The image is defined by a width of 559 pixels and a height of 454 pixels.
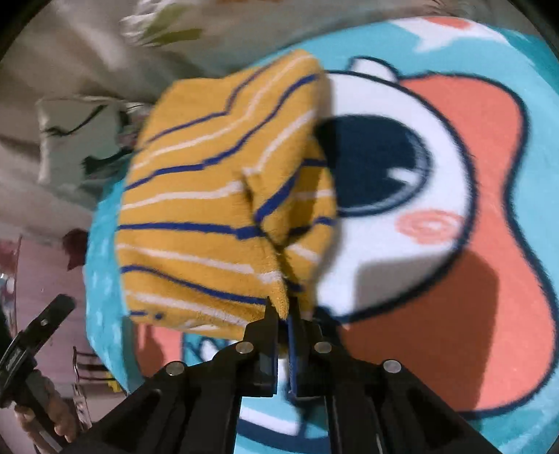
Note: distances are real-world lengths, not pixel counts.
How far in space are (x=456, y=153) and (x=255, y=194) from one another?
12.8cm

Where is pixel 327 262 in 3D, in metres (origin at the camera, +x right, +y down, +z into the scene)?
(0.028, 0.021, 0.129)

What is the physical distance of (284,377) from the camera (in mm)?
119

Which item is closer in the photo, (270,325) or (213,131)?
(270,325)

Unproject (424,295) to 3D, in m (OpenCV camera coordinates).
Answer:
(0.075, 0.034, 0.094)

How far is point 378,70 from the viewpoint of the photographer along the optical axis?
5.83 inches

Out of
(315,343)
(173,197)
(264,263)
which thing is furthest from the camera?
(173,197)

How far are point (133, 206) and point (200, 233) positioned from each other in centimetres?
9.4

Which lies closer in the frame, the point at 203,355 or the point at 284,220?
the point at 284,220

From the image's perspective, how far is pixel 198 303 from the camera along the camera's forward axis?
0.420 feet

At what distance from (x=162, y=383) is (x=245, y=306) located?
0.073 meters

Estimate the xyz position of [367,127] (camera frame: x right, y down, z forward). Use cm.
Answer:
(6.2, -7.2, 13.9)

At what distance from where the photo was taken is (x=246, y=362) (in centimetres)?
6.9

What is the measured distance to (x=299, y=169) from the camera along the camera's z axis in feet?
0.403

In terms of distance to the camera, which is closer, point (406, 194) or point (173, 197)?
point (406, 194)

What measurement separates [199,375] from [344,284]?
0.089m

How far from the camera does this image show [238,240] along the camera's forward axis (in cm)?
12.1

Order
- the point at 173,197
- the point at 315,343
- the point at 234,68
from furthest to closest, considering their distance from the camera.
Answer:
the point at 234,68 > the point at 173,197 > the point at 315,343

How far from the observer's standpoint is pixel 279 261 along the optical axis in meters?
0.118

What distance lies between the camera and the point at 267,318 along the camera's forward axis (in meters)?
0.098

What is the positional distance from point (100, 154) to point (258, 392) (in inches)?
19.60

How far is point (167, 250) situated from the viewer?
0.140m

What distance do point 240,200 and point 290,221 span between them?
30 mm
